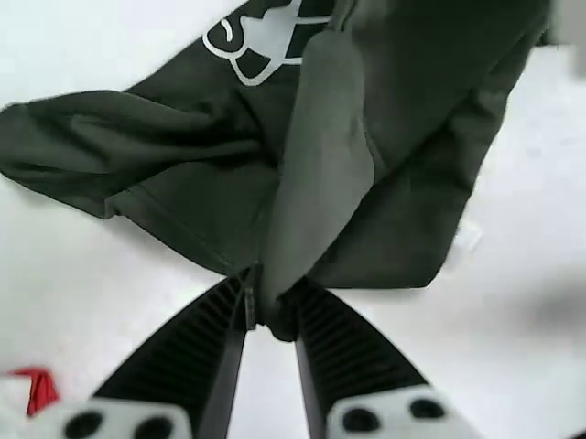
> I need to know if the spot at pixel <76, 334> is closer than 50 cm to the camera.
Yes
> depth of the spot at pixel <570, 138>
23.9 cm
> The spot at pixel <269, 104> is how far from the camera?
23.9 cm
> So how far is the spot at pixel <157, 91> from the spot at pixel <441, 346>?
23.6 cm
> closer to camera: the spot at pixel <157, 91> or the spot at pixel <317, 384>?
The spot at pixel <317, 384>
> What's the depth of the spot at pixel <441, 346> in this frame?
26.3 cm
